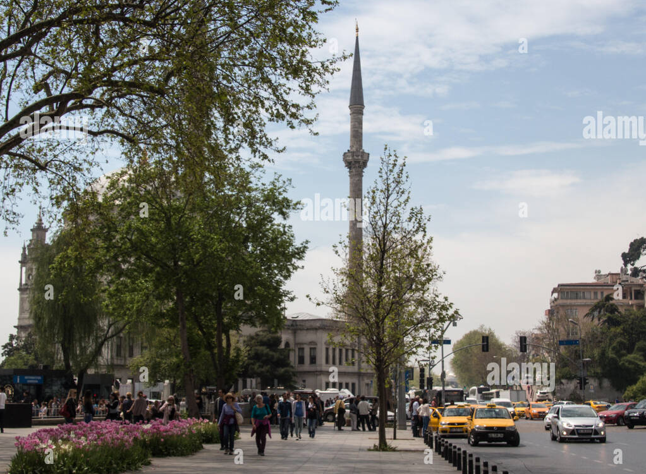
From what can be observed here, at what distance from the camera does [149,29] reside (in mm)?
21739

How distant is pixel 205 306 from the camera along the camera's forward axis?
4517cm

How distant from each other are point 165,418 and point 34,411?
880 inches

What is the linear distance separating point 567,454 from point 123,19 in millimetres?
18707

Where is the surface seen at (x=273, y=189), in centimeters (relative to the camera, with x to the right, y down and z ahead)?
(-265, -254, 4486)

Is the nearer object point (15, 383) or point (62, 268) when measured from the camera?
point (62, 268)

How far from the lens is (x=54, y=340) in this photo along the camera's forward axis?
5252 centimetres

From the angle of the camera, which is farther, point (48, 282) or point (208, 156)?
point (48, 282)

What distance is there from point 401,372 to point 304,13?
91.3ft

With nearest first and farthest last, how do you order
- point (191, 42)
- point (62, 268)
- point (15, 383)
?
1. point (191, 42)
2. point (62, 268)
3. point (15, 383)

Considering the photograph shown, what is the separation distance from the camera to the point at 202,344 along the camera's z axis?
48669 mm

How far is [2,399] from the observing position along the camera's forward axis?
113 feet

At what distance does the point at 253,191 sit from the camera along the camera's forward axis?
1738 inches

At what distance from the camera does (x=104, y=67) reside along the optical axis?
71.7ft

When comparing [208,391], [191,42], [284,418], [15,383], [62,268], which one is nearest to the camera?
[191,42]

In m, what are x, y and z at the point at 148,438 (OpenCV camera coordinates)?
(-4.42, 5.09, 21.31)

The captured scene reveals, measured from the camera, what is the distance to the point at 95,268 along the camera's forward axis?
3946 cm

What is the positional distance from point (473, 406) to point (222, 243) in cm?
1399

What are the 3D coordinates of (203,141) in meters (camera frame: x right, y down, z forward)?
(-3.23, -2.56, 22.71)

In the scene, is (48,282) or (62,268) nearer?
(62,268)

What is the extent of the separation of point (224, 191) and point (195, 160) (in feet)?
58.3

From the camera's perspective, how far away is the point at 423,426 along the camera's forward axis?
36.5 m

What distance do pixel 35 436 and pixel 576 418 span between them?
75.1ft
